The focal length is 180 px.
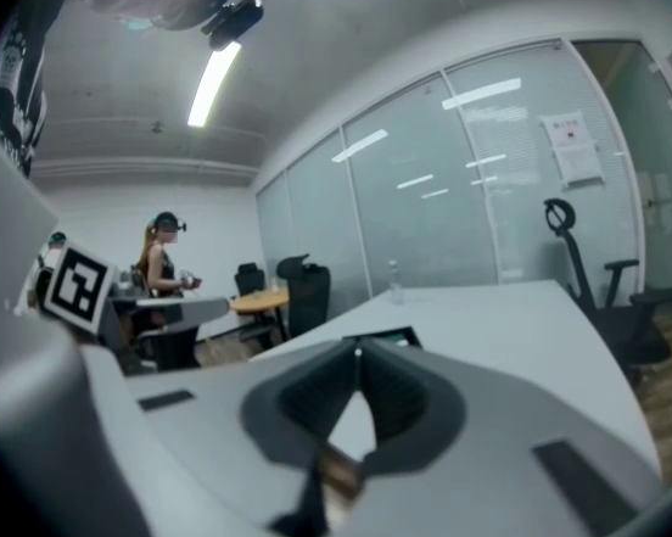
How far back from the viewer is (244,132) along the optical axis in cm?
225.6

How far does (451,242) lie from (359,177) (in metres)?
1.00

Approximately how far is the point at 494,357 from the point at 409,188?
1266mm

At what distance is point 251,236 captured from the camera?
10.539ft

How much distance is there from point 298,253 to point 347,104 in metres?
1.88

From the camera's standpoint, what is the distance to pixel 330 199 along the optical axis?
1.85 metres

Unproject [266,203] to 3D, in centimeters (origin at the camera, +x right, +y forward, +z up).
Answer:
(-119.2, 288.9, 105.9)

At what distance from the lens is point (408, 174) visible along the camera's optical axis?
123.1cm

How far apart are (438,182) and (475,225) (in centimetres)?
40.7

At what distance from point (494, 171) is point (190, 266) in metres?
3.83

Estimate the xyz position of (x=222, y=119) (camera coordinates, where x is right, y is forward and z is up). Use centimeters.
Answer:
(-189.7, 216.2, 228.7)

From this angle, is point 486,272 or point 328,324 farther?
point 486,272

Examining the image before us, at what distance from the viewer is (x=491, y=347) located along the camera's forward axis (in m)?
0.37

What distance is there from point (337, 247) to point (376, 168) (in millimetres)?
876

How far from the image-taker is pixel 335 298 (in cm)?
207.9

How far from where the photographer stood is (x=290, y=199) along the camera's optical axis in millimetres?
2369

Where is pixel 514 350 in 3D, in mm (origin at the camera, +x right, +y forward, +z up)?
(441, 320, -222)

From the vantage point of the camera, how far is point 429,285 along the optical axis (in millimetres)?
1297

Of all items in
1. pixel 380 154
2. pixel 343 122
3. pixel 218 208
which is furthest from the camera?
pixel 218 208

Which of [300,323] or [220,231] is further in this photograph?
[220,231]

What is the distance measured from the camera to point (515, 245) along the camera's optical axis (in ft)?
2.68

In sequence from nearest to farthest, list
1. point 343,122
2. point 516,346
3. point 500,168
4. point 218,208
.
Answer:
point 516,346
point 500,168
point 343,122
point 218,208

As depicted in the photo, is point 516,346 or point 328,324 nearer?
point 516,346
